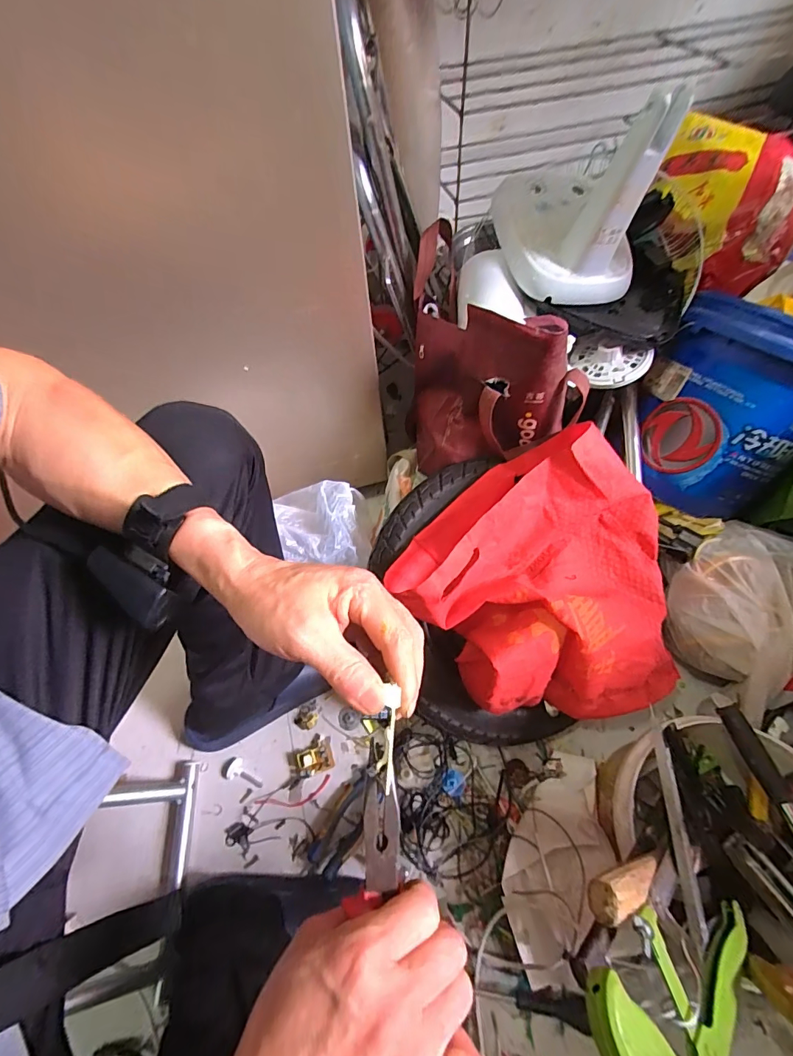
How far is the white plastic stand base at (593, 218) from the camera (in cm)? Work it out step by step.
Opposite edges: (656, 88), (583, 305)
Actual size: about 29.7 cm
Size in pixels = sqrt((656 - 583)^2 + (305 - 88)^2) = 229 px
Focal length: about 430 px
Depth = focal length * actual size / size in pixels = 430 * 29.7 / 229 = 55.8 cm
